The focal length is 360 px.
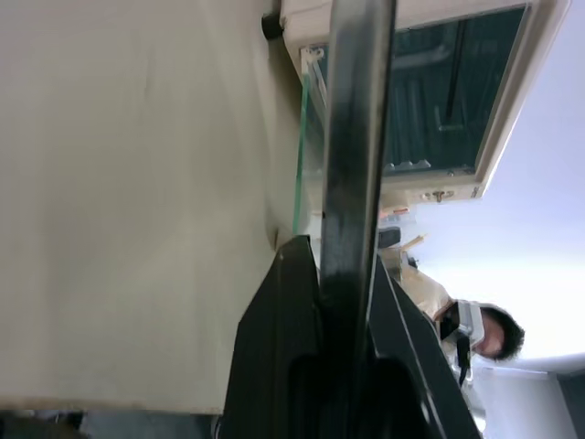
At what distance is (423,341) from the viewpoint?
0.063m

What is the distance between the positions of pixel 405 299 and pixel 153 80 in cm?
12.2

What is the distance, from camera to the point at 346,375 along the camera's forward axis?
0.062 m

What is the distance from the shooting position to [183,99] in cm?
15.2

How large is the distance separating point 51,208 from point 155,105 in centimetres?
5.9

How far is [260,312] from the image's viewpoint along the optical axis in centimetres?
6.9

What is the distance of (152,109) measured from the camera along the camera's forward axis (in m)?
0.136

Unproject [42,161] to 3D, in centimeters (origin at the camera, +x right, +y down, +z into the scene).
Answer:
(-6.7, -1.6, 9.5)

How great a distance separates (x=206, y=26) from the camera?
0.175 meters

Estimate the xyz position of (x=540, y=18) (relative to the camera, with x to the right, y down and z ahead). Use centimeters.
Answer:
(17.6, -14.3, 25.1)

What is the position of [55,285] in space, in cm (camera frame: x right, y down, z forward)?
(-6.3, 1.7, 9.4)

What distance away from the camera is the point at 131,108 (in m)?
0.127

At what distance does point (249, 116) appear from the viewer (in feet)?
0.728

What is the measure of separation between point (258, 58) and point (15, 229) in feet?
0.657

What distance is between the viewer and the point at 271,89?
0.265 m

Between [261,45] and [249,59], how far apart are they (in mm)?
30

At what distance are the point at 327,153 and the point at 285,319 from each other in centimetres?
3.0
